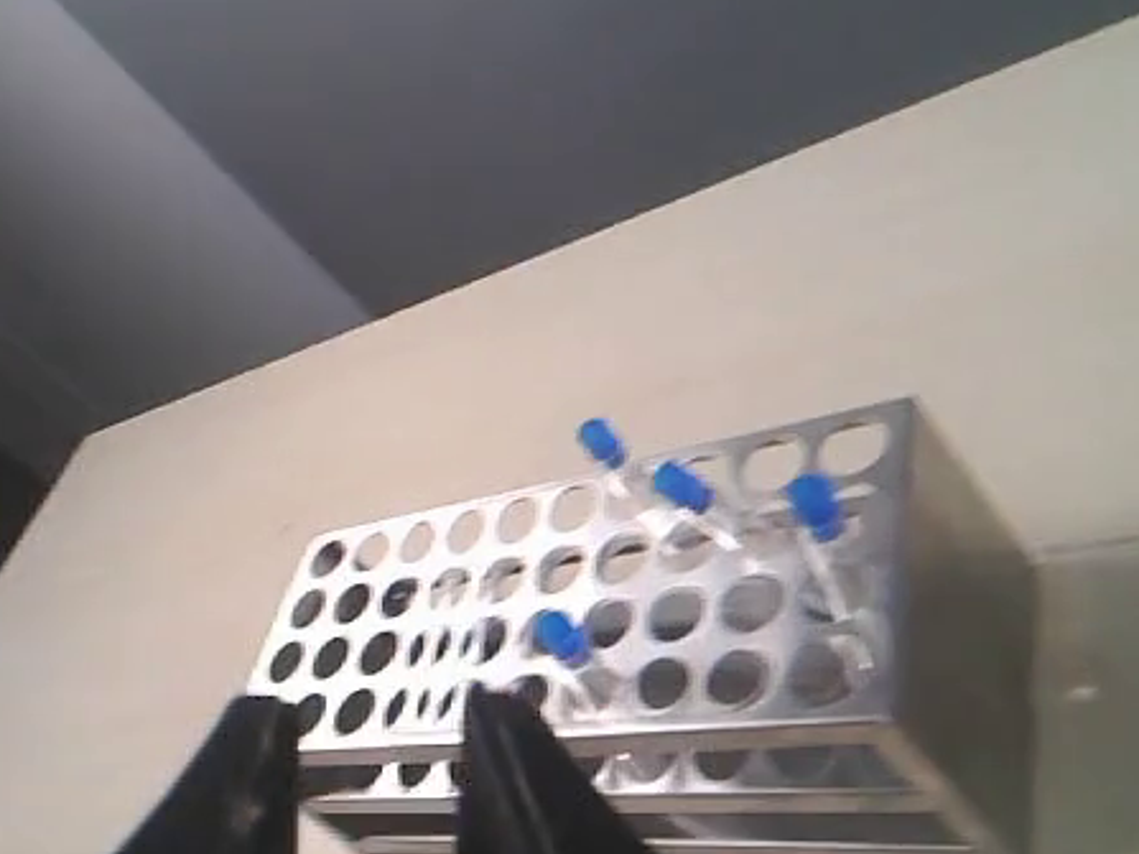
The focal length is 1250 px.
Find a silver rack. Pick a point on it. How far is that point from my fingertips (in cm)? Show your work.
Where the fingertips would meet: at (380, 781), depth ≈ 12.0 cm
Silver rack: at (778, 730), depth ≈ 33.5 cm
Ahead = object depth − fingertip depth = 33.5 − 12.0 = 21.5 cm
Right of the fingertips ≈ 10.5 cm
Down from the fingertips ≈ 4.3 cm
Straight-line distance = √(ahead² + right² + down²) = √(21.5² + 10.5² + 4.3²) = 24.3 cm
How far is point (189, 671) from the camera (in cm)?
74.2
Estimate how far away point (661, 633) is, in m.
0.385
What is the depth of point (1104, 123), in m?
0.528
